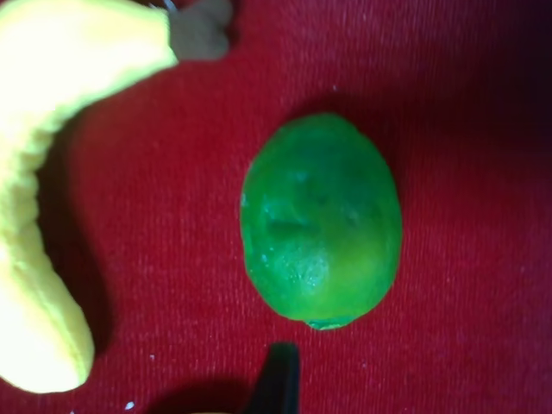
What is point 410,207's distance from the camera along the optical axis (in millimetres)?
231

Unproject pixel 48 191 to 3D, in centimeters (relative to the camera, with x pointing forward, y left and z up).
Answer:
(22.9, 10.1, 0.8)

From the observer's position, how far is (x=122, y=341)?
0.237 metres

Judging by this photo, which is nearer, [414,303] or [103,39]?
[103,39]

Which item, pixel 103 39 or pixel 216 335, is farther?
pixel 216 335

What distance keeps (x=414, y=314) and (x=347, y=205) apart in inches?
3.56

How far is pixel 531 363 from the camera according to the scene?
0.782ft

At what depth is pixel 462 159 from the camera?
226 millimetres

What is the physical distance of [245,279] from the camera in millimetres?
235

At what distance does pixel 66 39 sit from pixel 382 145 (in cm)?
13.0

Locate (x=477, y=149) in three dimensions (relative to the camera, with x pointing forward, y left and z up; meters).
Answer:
(0.226, -0.084, 0.026)

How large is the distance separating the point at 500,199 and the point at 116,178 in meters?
0.168

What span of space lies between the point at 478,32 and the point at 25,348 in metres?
0.221

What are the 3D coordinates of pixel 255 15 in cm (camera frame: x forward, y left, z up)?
(22.1, 1.1, 8.1)

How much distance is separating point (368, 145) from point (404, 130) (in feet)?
0.150

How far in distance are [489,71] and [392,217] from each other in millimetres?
90

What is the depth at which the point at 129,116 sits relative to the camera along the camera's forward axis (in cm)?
22.7

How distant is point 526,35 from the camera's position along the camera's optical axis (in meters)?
0.220

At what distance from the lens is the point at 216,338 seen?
237 mm

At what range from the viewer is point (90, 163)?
22.9 centimetres
